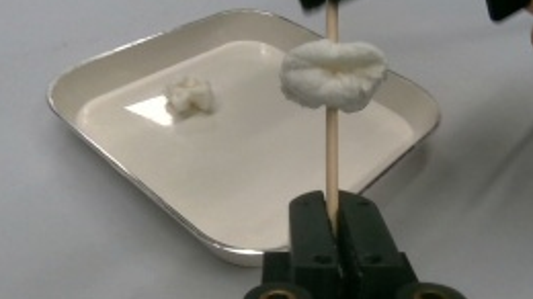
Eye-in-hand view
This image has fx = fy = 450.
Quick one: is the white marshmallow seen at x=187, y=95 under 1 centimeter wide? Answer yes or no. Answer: no
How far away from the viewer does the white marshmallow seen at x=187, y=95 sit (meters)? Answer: roughly 0.219 meters
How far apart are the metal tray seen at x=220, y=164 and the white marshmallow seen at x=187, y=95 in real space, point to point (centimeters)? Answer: roughly 4.3 centimeters
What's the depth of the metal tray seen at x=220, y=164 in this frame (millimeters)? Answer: roughly 204 millimeters
